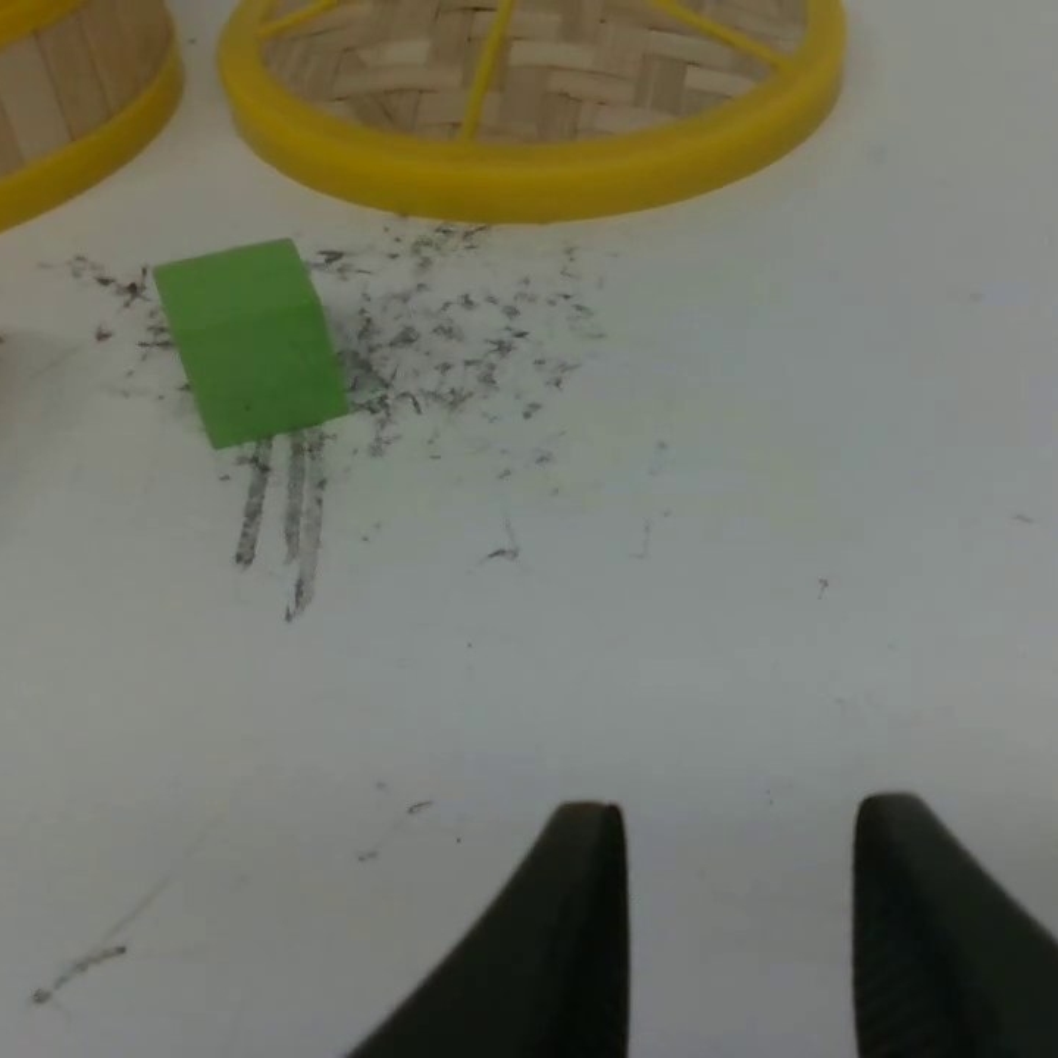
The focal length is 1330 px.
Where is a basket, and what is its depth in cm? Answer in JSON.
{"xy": [447, 108], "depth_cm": 35.3}
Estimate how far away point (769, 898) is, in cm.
21.7
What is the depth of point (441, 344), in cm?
31.8
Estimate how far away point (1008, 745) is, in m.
0.235
